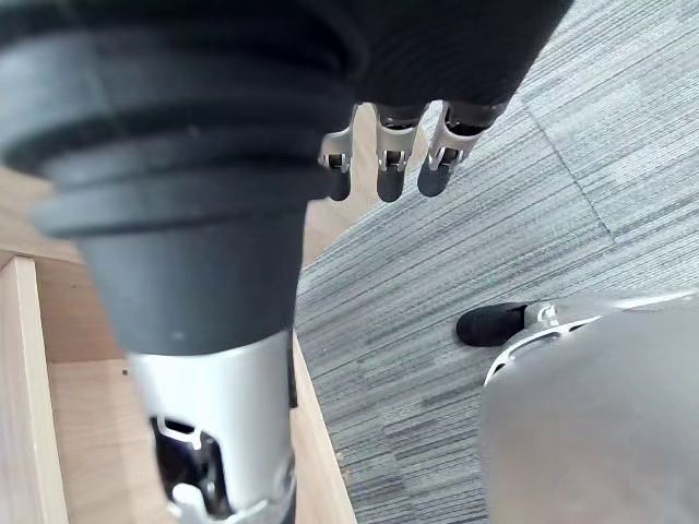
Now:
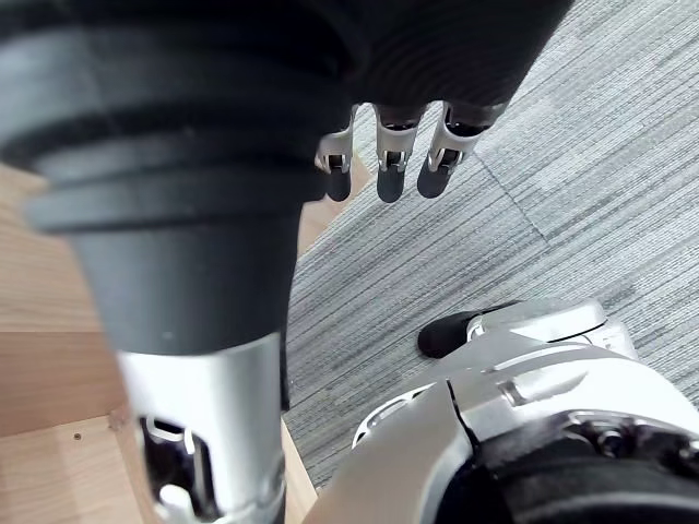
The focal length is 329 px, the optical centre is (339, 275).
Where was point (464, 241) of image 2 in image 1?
[521, 229]
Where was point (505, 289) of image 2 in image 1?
[558, 284]
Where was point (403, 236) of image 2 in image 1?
[455, 217]
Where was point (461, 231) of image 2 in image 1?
[519, 219]
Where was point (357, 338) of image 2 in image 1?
[394, 316]
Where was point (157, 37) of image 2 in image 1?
on the gripper
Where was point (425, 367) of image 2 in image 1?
[460, 354]
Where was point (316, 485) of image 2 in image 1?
[337, 450]
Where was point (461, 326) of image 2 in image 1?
[505, 317]
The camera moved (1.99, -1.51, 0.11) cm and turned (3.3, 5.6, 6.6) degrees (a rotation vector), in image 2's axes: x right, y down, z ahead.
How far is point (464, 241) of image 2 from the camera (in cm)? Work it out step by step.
Same point in image 1: (521, 229)
Lens distortion: small
Corrected for the turn = (521, 229) rotated by (-3.3, -5.6, -6.6) degrees = (475, 232)
Shift in x = 475 - 464 = 11 px
Pixels from centre = 475 - 339 = 136 px
Depth = (focal length * move right - pixels from centre * move ahead) / shift = (329 * 1.99 - 136 * 0.11) / 11 = (654.71 - 14.96) / 11 = 639.75 / 11 = 58.2 cm
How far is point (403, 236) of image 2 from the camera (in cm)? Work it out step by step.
Same point in image 1: (455, 217)
Lens distortion: small
Corrected for the turn = (455, 217) rotated by (-3.3, -5.6, -6.6) degrees = (413, 227)
Shift in x = 413 - 403 = 10 px
Pixels from centre = 413 - 339 = 74 px
Depth = (focal length * move right - pixels from centre * move ahead) / shift = (329 * 1.99 - 74 * 0.11) / 10 = (654.71 - 8.14) / 10 = 646.57 / 10 = 64.7 cm
